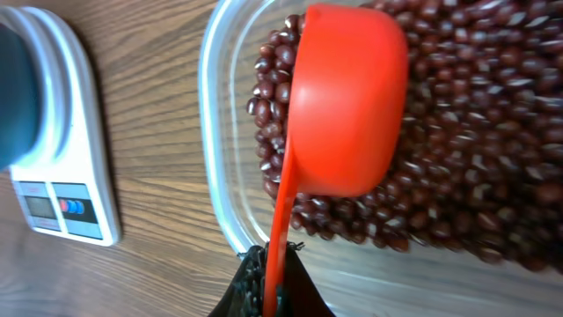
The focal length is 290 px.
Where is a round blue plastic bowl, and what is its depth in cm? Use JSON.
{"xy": [18, 80], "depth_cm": 20.6}
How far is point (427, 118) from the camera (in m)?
0.11
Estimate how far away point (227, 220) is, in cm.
10.8
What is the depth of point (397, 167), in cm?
10.8
